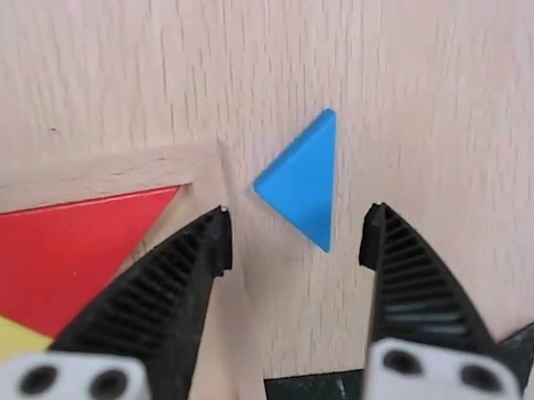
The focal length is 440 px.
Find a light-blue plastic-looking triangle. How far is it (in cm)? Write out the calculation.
Location: (295, 184)
Edge pixels: (258, 177), (332, 180)
Apparent span = √((332 − 258)² + (180 − 177)²) = 74 px
True span ≈ 2.5 cm
Depth = focal length × true span / apparent span = 440 × 2.5 / 74 = 14.9 cm
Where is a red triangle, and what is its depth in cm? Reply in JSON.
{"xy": [33, 265], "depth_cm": 14.1}
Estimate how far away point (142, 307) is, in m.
0.09
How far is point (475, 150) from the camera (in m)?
0.16
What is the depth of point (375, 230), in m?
0.12
